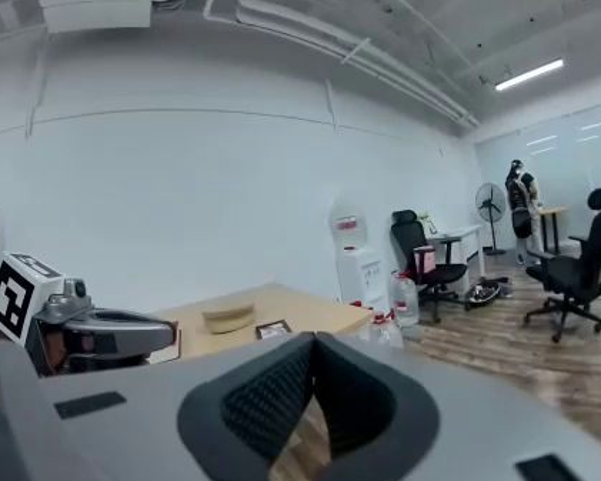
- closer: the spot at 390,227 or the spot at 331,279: The spot at 331,279.
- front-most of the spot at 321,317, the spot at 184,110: The spot at 321,317.
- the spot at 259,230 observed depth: 1.6 metres.
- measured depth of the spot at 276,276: 1.6 metres.
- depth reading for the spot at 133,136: 1.2 metres.
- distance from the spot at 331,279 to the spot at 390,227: 1.0 metres.
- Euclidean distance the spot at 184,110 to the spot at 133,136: 0.4 metres.
